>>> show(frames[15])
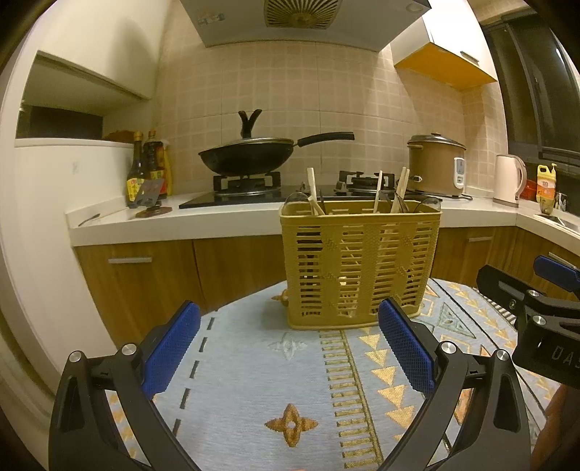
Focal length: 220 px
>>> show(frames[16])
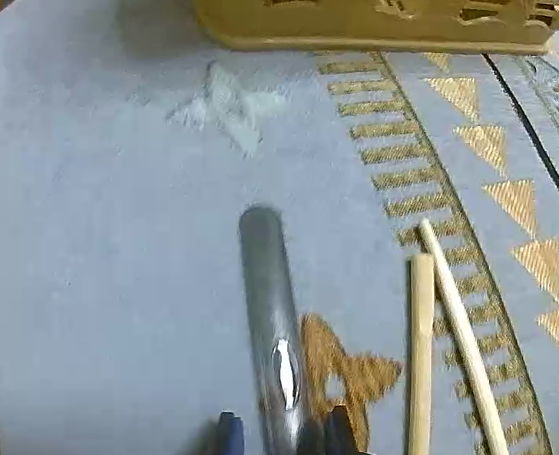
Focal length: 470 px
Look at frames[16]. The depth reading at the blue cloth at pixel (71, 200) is 142 mm.
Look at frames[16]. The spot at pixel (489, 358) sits 143 mm from the camera.
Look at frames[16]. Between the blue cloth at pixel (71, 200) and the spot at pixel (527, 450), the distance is 173 mm.
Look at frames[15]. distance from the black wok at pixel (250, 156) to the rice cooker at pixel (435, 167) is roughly 679 mm
